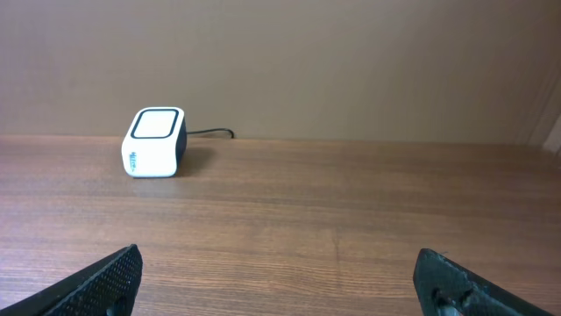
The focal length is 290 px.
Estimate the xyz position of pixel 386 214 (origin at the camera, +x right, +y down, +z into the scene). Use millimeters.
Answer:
(153, 81, 401)

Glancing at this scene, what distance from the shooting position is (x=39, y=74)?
0.592 m

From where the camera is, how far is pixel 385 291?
11.33 inches

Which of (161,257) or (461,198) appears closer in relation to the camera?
(161,257)

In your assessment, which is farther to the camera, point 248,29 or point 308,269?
point 248,29

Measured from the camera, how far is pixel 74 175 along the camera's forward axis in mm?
493

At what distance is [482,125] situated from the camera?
60.2 centimetres

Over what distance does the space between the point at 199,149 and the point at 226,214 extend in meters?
0.231

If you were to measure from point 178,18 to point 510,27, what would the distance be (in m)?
0.611

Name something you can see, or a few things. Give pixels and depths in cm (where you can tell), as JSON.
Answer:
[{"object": "thin black cable", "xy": [207, 131]}, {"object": "scanner", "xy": [155, 140], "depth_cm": 47.4}]

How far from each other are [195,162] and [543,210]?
1.843 feet

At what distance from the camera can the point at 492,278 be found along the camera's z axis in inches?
11.91

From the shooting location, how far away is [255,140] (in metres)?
0.632

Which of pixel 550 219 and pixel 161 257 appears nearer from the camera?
pixel 161 257

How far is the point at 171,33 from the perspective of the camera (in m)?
0.544

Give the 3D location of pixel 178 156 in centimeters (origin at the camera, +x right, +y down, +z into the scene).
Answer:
(-17.5, 0.0, 50.0)

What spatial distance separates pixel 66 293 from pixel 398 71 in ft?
1.982

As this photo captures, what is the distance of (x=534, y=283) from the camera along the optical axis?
29.7 centimetres
